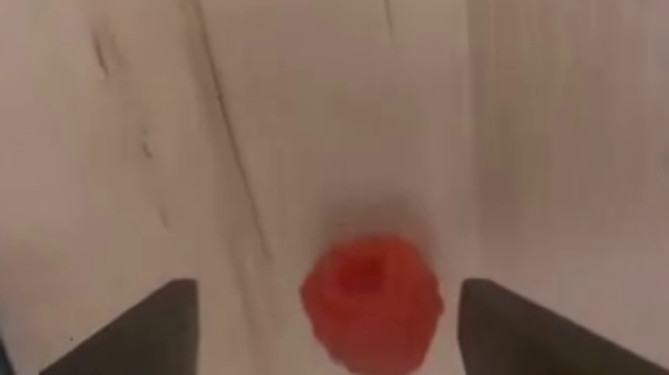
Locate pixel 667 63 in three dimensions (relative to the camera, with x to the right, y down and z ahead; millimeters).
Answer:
(52, -19, 113)

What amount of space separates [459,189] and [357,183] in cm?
1.8

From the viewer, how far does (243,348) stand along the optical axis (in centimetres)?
14.6

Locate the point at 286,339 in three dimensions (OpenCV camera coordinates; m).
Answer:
(-0.010, 0.031, 0.144)

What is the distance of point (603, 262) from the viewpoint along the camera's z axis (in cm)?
12.8

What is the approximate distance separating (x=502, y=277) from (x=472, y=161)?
0.078 ft

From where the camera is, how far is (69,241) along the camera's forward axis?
0.462ft

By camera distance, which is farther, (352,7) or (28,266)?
(28,266)

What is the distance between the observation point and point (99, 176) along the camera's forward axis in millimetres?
134

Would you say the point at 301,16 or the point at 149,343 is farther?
the point at 301,16

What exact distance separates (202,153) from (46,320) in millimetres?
58

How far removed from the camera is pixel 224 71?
0.121 metres

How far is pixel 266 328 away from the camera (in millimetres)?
143

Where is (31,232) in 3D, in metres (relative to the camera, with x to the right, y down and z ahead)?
(-0.064, 0.009, 0.141)

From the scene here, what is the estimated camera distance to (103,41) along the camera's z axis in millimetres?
121

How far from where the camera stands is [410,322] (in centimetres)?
11.9

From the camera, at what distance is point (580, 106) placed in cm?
11.7

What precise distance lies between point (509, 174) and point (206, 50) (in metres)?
0.057

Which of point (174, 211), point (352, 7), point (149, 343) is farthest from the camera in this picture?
point (174, 211)

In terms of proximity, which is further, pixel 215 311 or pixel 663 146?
pixel 215 311

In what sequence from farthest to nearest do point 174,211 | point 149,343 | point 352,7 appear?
point 174,211
point 352,7
point 149,343

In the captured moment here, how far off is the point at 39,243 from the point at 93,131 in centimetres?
3.1

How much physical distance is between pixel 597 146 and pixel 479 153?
0.75 inches
